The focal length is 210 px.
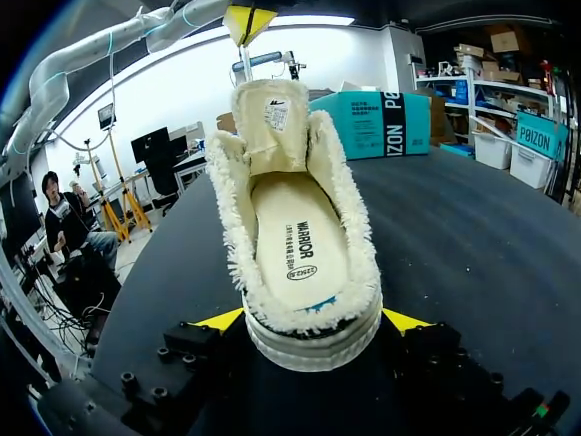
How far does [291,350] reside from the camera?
7.2cm

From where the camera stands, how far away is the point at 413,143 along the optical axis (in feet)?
1.33

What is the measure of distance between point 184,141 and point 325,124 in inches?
125.47

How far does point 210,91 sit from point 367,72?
2567 mm

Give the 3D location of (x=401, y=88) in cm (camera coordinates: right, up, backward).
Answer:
(176.1, 220.4, -265.3)

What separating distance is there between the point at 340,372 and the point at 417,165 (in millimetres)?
391

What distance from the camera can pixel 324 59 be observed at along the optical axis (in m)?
2.63

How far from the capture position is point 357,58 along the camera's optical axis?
8.664ft

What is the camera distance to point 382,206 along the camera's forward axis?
0.712ft

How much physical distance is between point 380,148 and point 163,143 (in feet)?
8.92

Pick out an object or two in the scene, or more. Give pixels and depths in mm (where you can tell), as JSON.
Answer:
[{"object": "raised tongue", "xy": [273, 118], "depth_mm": 144}, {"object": "insole", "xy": [296, 242]}, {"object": "shoebox", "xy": [376, 123], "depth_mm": 380}]

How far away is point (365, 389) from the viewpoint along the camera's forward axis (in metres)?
0.07

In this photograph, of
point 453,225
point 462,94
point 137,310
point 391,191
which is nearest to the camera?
point 137,310

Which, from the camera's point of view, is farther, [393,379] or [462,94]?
[462,94]

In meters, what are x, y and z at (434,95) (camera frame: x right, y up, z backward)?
(1.401, 1.285, -1.488)

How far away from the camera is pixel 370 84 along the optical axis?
285.2 centimetres

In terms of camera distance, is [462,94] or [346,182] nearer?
[346,182]

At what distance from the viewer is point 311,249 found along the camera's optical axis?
0.11 meters
